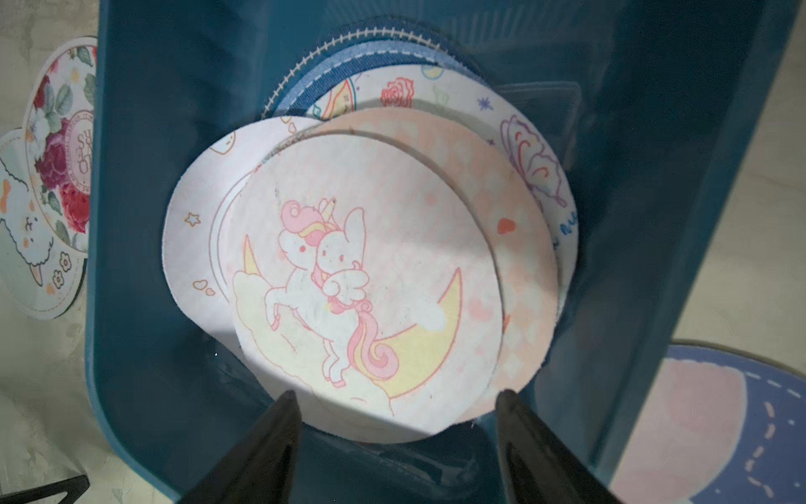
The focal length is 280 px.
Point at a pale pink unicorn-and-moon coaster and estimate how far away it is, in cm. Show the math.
Pixel: (365, 305)
Edge pixels: (335, 134), (390, 442)
Apparent size = sqrt((390 - 335)^2 + (442 - 134)^2) = 313 px
Actual size ≈ 17.9 cm
Distance = focal length * actual size / apparent size = 280 * 17.9 / 313 = 16.0 cm
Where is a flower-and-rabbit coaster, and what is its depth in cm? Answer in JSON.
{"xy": [468, 163], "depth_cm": 14.5}
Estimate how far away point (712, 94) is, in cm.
8.0
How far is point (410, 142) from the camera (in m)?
0.152
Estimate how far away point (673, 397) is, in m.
0.144
